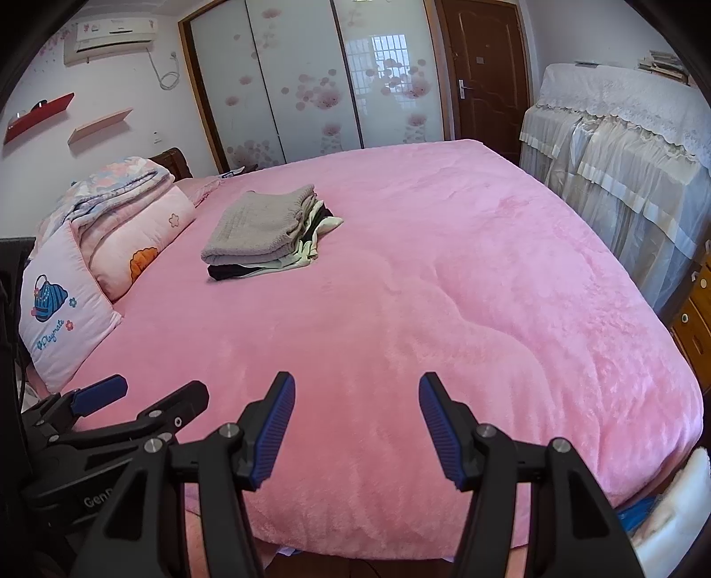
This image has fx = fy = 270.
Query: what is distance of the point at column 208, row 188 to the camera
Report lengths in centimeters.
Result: 142.7 cm.
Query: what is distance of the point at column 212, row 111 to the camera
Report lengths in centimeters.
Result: 178.1 cm.
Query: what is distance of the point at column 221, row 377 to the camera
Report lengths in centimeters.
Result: 39.0 cm.
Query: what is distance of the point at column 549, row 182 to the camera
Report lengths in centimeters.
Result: 117.0 cm.
